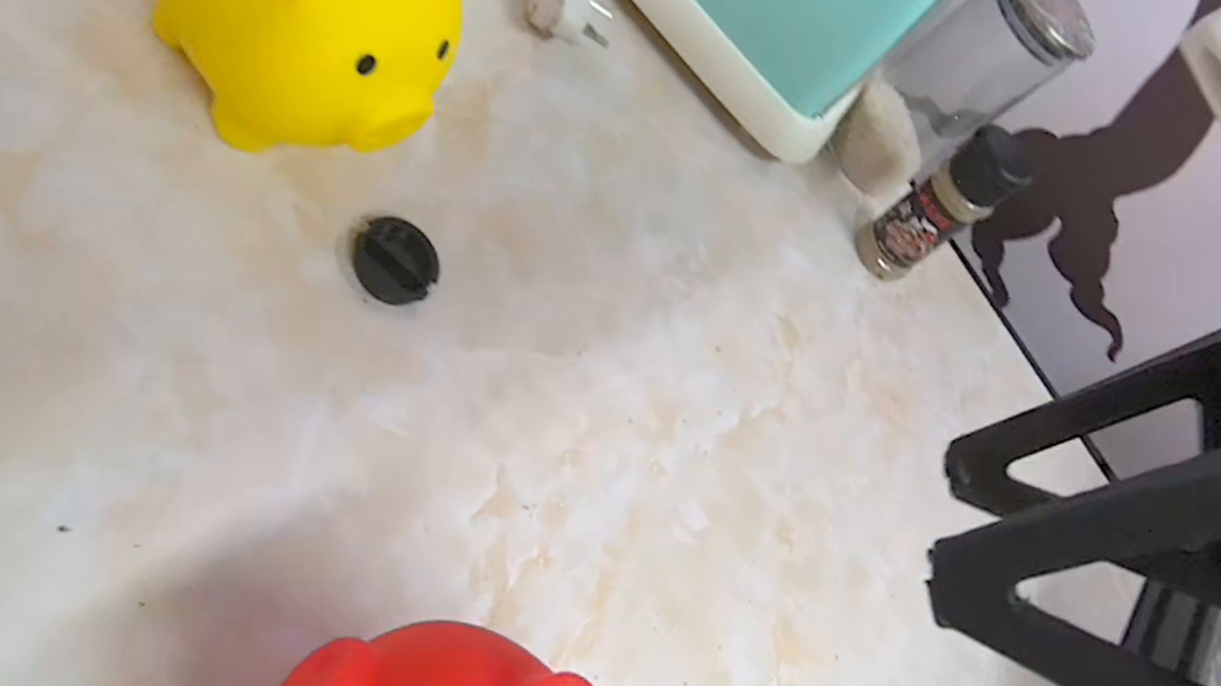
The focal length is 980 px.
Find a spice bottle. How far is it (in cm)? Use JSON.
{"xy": [992, 169], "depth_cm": 53.8}
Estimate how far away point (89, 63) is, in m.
0.37
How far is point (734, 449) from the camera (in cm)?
47.9
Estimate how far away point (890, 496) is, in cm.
52.9
